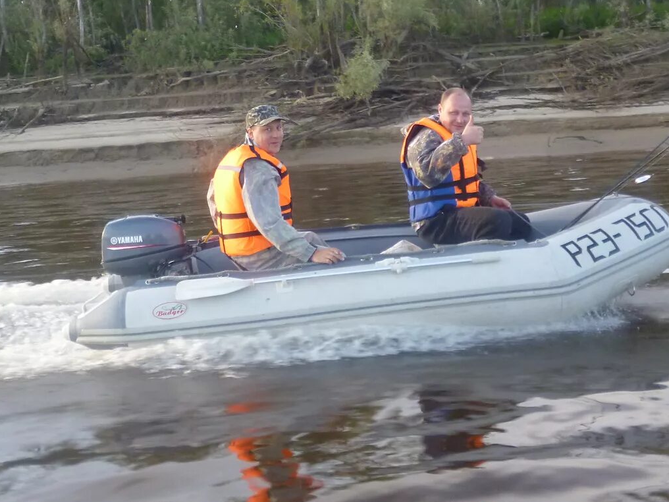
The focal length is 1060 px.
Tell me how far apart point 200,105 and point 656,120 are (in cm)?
768

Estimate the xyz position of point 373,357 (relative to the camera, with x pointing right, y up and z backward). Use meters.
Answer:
(0.18, -0.49, -5.04)

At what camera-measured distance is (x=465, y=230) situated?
214 inches

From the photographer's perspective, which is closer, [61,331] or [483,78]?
[61,331]

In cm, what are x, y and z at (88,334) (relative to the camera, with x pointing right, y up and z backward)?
(-120, -41, -520)

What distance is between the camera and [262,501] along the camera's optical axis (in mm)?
3475

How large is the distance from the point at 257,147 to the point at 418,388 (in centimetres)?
144

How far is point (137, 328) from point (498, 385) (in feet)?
5.84

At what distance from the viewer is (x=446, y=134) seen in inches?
210

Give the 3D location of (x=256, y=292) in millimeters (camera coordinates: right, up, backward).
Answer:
(-379, -198, -5165)

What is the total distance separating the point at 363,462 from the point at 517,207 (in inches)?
226

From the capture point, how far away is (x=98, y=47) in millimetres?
22753

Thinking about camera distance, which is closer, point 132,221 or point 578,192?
point 132,221

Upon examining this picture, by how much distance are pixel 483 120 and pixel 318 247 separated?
36.5 ft

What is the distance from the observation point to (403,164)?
18.4ft

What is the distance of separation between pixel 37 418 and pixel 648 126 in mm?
12191

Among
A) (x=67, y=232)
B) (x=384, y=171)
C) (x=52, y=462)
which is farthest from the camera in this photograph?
(x=384, y=171)

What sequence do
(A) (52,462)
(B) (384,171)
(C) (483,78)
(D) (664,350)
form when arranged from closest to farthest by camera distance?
(A) (52,462)
(D) (664,350)
(B) (384,171)
(C) (483,78)

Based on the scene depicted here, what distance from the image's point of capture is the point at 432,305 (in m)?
5.16

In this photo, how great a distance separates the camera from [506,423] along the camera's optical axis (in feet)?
13.2

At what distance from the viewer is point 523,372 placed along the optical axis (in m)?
4.65

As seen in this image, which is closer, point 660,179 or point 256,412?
point 256,412

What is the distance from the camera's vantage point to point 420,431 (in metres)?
4.02
